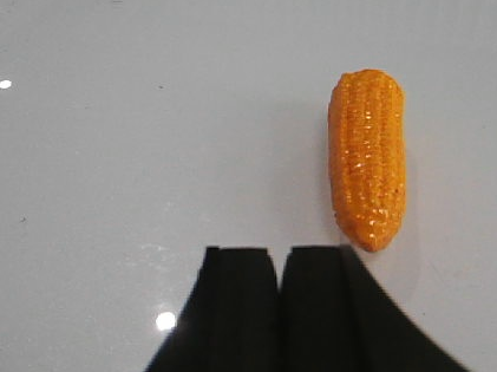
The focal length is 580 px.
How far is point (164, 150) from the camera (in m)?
0.37
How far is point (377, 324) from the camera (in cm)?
8.5
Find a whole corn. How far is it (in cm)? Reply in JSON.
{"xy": [368, 158], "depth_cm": 31.0}
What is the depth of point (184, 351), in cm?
8.2
